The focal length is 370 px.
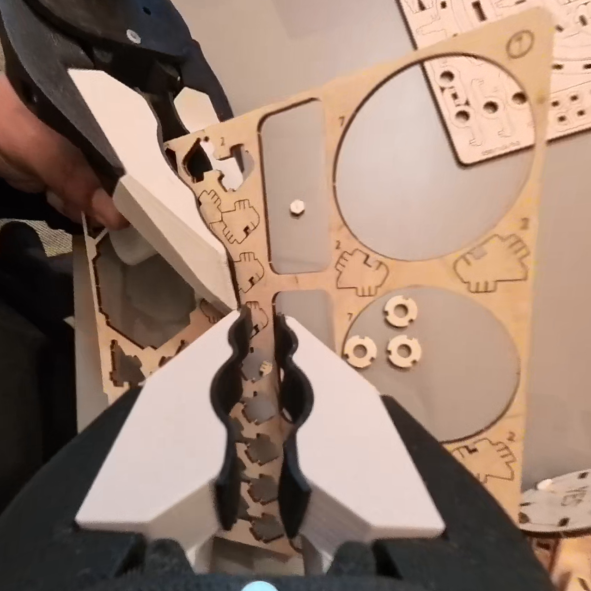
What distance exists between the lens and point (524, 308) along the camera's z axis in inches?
4.49

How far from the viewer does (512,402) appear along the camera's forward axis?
0.12 meters

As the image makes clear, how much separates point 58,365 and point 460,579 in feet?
0.80

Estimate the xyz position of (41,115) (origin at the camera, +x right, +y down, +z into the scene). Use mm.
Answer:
(-88, -60, 131)

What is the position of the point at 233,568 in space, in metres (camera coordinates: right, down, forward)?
(-0.033, 0.144, 0.174)

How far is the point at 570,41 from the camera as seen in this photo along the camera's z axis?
251 millimetres

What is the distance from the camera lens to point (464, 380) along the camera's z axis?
7.89 inches

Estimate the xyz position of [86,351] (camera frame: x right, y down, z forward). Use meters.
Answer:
(-0.127, 0.035, 0.210)

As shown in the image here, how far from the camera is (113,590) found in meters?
0.04

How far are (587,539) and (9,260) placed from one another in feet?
1.50

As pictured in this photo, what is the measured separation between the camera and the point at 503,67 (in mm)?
110

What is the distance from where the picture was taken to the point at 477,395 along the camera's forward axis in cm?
19.8

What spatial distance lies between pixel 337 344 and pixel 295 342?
0.093 feet

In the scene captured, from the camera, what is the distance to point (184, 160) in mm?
155

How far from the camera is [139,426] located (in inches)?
3.00
